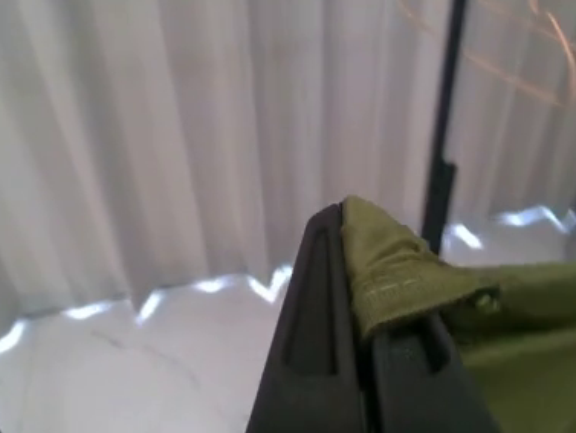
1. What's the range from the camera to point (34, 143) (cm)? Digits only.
125.1
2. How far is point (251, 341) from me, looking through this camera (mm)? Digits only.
1427
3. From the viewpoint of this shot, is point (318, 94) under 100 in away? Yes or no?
Yes.
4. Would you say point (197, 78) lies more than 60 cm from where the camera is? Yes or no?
Yes.
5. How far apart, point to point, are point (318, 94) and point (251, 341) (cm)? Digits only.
72.2
